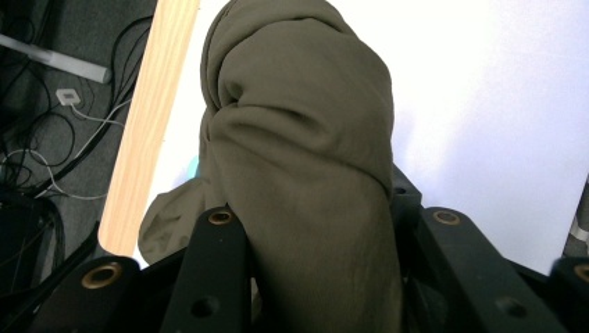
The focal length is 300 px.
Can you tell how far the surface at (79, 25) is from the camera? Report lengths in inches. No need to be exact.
~54 in
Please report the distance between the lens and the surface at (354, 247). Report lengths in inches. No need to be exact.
~3 in
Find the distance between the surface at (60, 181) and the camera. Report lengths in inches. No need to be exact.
~55 in
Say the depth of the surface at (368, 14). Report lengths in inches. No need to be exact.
~14 in
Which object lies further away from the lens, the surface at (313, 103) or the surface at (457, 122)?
the surface at (457, 122)
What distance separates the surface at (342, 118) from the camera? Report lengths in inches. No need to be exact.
~3 in
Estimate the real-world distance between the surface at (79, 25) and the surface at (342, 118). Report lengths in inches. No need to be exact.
~70 in
